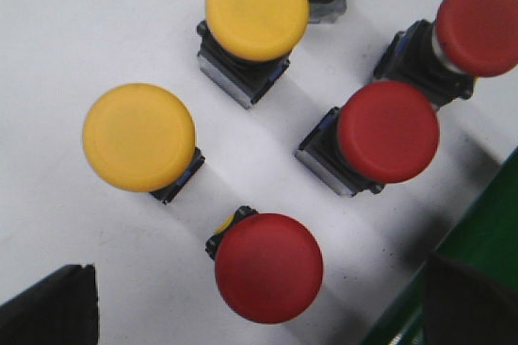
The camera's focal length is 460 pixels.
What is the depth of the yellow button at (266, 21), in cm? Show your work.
Physical size: about 3.7 cm
Endpoints: (206, 21), (307, 21)
Size in pixels = 307 - 206 = 101 px
Depth = focal length * physical size / size in pixels = 460 * 3.7 / 101 = 16.9 cm
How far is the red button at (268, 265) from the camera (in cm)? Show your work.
Physical size: about 3.8 cm
Endpoints: (268, 213), (268, 322)
Size in pixels = 322 - 213 = 109 px
Depth = focal length * physical size / size in pixels = 460 * 3.8 / 109 = 16.0 cm
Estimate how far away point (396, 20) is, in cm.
25.3
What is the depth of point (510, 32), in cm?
17.9
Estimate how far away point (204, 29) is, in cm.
19.9
